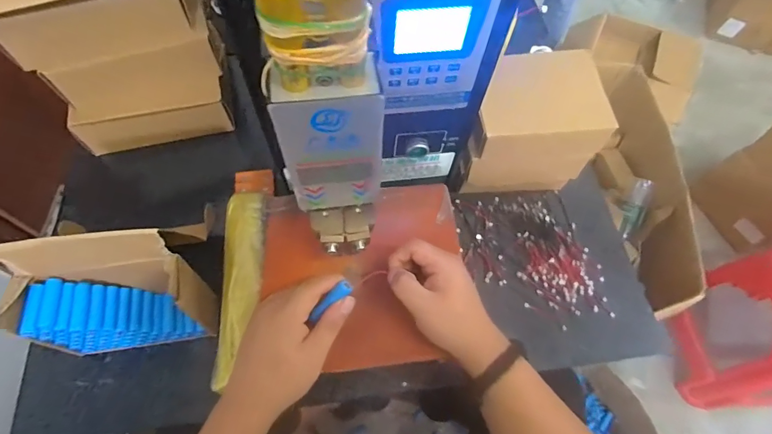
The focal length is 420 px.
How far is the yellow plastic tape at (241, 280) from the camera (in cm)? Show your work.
Edge pixels: (237, 193), (220, 392)
Physical size: about 21.4 cm
Apparent size = sqrt((237 - 220)^2 + (392 - 193)^2) = 200 px
Depth = focal length * physical size / apparent size = 420 * 21.4 / 200 = 44.9 cm
